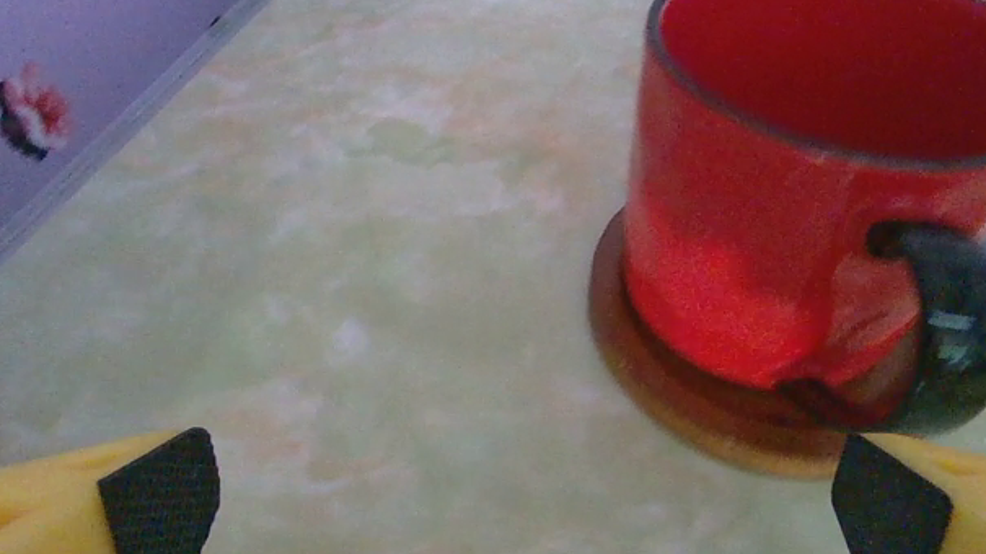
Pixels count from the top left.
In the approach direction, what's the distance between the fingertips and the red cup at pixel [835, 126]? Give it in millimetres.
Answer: 111 mm
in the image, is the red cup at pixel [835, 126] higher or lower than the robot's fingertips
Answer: higher
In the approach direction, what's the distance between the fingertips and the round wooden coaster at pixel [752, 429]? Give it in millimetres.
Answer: 51 mm
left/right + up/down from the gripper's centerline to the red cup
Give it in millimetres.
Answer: 91 mm right, then 6 mm up
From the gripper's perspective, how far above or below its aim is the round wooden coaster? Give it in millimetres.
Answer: 54 mm down
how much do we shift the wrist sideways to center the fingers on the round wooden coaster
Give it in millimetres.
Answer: 59 mm right
